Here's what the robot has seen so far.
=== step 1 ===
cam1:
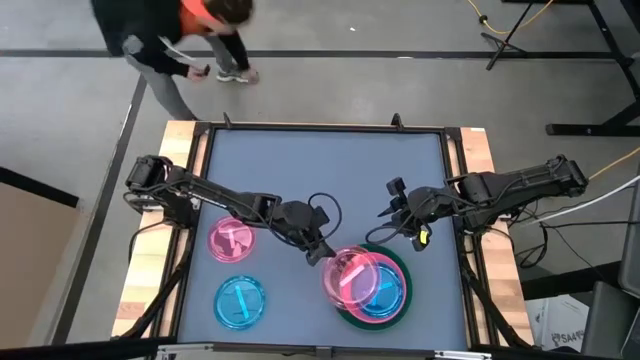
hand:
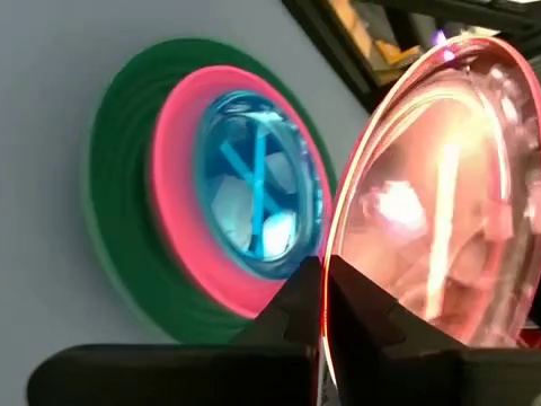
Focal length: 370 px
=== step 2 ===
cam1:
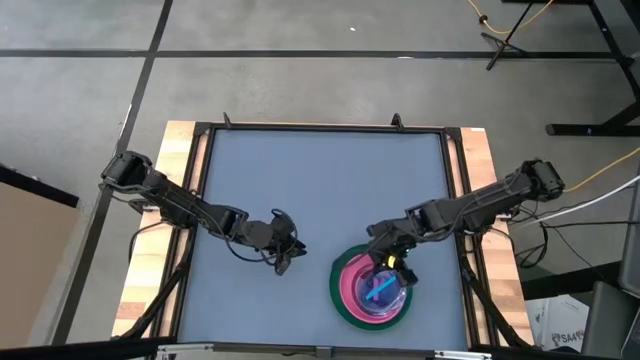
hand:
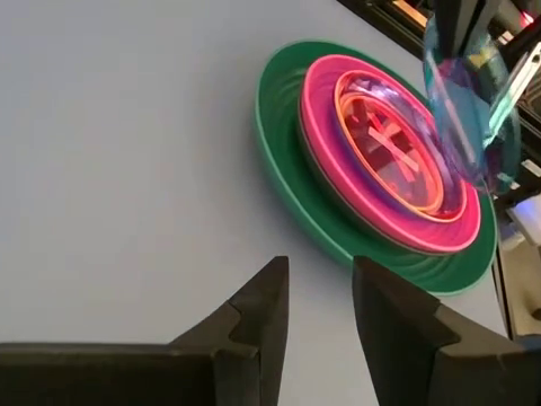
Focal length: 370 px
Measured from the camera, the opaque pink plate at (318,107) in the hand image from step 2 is 27.1 cm away.
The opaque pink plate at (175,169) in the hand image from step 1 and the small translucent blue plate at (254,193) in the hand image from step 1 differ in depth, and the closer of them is the opaque pink plate.
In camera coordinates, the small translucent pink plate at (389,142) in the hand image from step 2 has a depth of 32.2 cm.
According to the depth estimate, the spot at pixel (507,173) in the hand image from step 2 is 23.6 cm from the camera.
